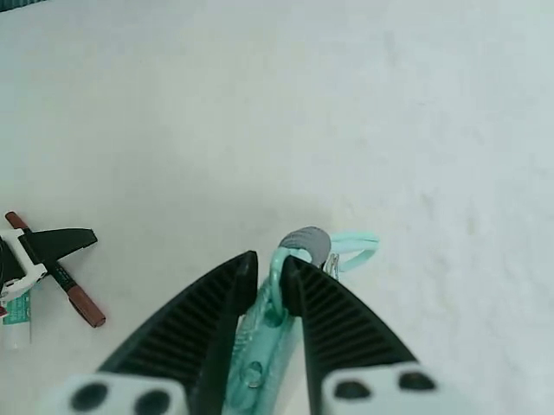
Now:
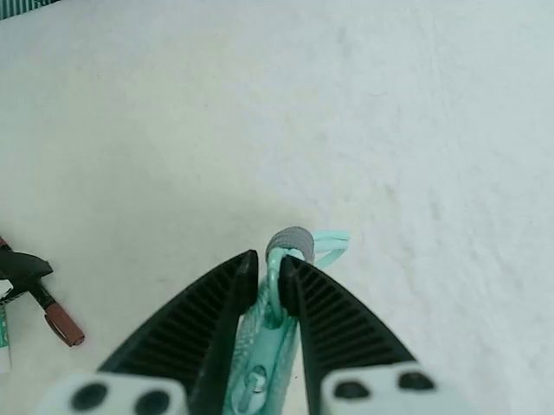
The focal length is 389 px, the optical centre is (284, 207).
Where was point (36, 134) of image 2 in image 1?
[77, 115]
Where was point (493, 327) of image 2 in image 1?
[521, 346]
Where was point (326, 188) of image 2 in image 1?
[362, 192]
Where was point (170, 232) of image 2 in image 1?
[201, 222]
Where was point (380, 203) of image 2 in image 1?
[415, 212]
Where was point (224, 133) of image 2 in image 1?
[263, 129]
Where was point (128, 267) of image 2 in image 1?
[157, 254]
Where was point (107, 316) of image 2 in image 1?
[132, 300]
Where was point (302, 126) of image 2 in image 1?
[342, 128]
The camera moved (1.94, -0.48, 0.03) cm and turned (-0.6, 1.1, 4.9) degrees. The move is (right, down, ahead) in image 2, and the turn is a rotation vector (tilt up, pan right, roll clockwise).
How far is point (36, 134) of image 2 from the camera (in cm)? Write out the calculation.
Same point in image 1: (77, 115)
Lens distortion: small
Without the rotation = (77, 115) rotated by (0.6, -1.1, -4.9) degrees = (59, 128)
Disparity in x = 59 - 36 = 23 px
Pixels from centre = 59 - 284 = -225 px
Depth = (focal length * move right - pixels from centre * move ahead) / disparity = (389 * 1.94 - (-225) * 0.03) / 23 = (754.66 - (-6.75)) / 23 = 761.41 / 23 = 33.1 cm
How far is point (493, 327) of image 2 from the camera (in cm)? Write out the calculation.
Same point in image 1: (521, 346)
Lens distortion: small
Without the rotation = (521, 346) rotated by (0.6, -1.1, -4.9) degrees = (521, 320)
Disparity in x = 521 - 493 = 28 px
Pixels from centre = 521 - 284 = 237 px
Depth = (focal length * move right - pixels from centre * move ahead) / disparity = (389 * 1.94 - 237 * 0.03) / 28 = (754.66 - 7.11) / 28 = 747.55 / 28 = 26.7 cm
